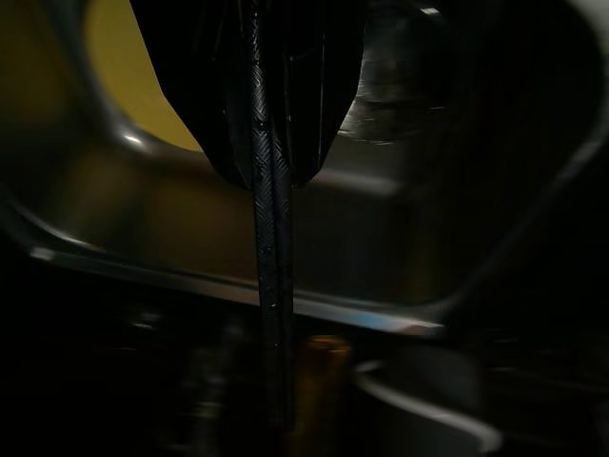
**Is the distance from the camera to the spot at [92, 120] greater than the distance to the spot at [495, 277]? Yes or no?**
yes

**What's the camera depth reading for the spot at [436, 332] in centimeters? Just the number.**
42.0

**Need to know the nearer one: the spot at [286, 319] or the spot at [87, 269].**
spot at [286, 319]

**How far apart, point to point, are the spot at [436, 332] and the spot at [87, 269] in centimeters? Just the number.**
41.4

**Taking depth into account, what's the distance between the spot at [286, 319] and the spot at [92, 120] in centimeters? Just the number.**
46.3

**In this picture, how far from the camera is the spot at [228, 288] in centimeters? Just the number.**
43.8

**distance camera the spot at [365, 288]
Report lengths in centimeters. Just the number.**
42.9

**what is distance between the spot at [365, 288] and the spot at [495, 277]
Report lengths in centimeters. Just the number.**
14.0

